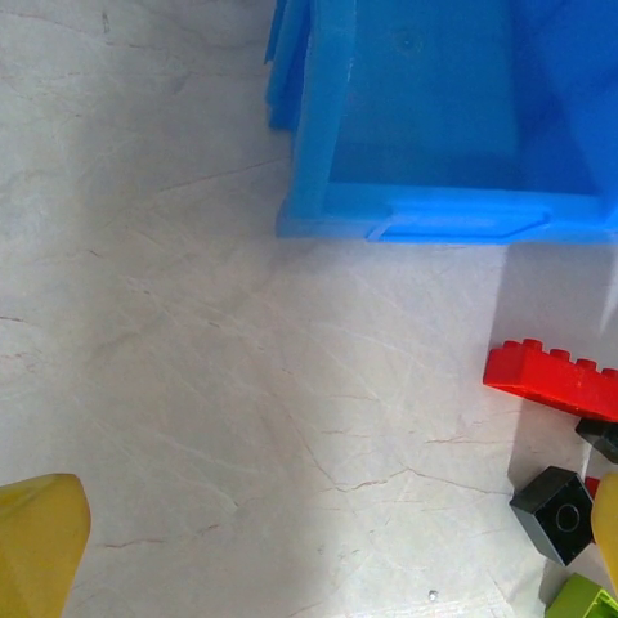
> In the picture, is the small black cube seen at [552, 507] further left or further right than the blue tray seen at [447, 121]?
right
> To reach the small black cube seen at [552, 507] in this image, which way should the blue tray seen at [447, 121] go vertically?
down
